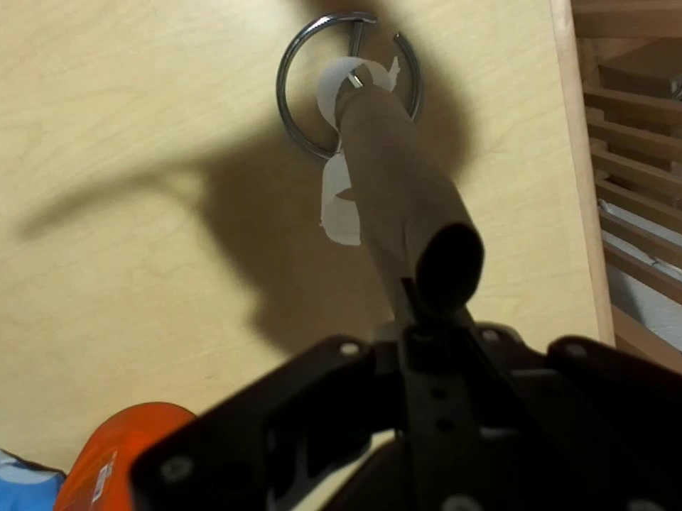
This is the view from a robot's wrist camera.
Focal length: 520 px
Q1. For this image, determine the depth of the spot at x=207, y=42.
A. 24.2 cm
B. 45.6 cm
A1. B

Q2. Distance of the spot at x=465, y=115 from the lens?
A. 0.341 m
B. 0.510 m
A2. B

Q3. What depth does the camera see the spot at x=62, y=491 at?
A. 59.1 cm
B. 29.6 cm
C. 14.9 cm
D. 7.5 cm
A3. A

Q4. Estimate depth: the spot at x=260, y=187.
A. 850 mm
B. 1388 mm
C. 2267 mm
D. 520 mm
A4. D

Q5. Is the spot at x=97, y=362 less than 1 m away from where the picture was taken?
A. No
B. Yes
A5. B

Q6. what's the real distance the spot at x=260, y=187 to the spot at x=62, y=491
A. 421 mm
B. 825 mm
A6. A

